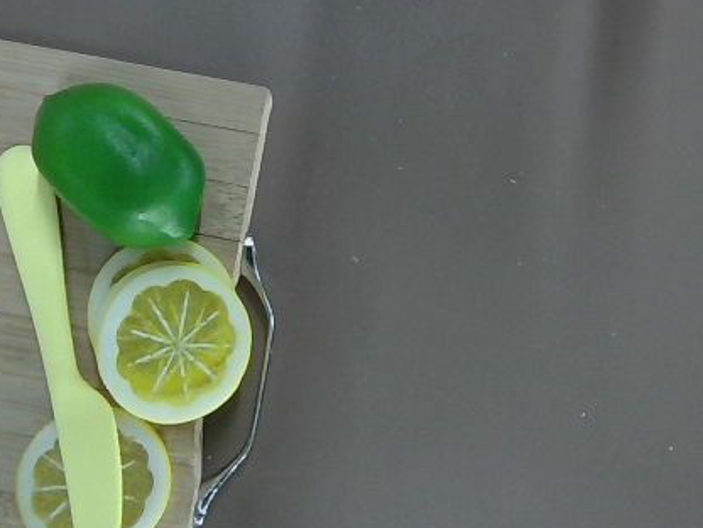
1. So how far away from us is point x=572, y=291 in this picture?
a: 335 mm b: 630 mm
a
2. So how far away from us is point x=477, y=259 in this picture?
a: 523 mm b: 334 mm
b
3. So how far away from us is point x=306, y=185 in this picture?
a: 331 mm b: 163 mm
a
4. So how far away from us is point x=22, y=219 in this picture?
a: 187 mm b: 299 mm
b
